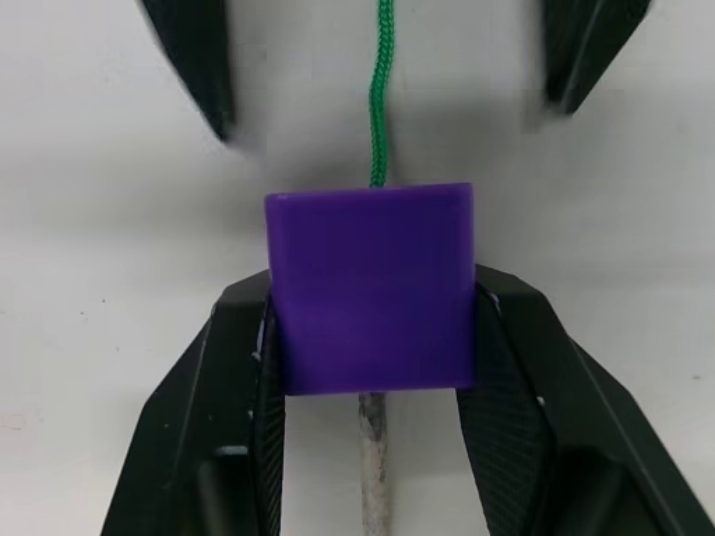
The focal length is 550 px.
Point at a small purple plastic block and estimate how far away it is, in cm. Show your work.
Location: (372, 265)
Edge pixels: (368, 190), (378, 391)
Size in pixels = √((378 − 368)² + (391 − 190)²) = 201 px
Actual size ≈ 2.9 cm
Depth = focal length × actual size / size in pixels = 550 × 2.9 / 201 = 7.9 cm
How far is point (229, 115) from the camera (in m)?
0.098
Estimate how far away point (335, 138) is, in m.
0.099
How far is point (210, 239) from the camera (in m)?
0.101
